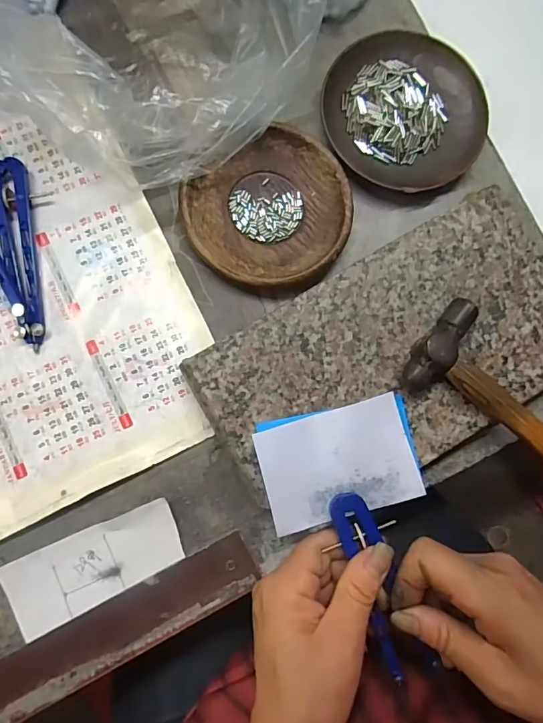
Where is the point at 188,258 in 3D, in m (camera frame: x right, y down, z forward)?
(-0.057, -0.070, 0.305)

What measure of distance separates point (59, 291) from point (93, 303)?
23 millimetres

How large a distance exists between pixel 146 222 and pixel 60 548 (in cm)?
21.9

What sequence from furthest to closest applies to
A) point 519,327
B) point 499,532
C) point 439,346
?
1. point 499,532
2. point 519,327
3. point 439,346

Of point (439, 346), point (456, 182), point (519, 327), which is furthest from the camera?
point (456, 182)

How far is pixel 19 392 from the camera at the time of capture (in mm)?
287

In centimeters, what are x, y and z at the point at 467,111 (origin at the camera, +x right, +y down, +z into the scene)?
(14.1, -18.0, 32.0)

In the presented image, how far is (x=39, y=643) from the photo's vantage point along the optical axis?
0.888ft

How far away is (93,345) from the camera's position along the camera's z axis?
11.52 inches

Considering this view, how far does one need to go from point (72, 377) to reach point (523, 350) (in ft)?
0.97

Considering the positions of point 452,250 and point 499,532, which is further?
point 499,532

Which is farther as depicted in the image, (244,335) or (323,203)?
(323,203)

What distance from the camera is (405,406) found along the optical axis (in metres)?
0.28

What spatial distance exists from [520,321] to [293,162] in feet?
0.61

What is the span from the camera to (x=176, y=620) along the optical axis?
0.28m

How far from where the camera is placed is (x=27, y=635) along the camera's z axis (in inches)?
10.66

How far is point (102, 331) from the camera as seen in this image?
0.29 meters

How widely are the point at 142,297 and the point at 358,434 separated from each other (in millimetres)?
168

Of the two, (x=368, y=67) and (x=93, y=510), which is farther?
(x=368, y=67)

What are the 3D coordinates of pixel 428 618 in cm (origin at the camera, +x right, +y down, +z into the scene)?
(8.7, 14.2, 24.6)

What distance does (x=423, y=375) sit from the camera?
0.27 m

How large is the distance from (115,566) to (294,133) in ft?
1.01

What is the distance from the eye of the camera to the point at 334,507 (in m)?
0.27
